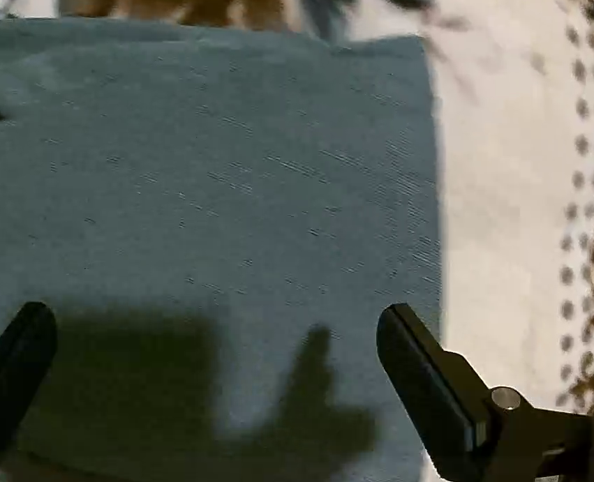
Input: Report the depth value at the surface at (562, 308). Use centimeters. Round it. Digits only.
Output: 26
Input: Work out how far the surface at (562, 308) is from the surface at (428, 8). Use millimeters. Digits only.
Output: 212
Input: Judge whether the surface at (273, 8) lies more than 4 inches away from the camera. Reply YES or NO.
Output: YES
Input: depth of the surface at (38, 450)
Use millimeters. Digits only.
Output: 172
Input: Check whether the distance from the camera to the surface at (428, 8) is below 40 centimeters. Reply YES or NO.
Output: YES
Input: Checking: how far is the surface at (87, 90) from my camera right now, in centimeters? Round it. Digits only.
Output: 17
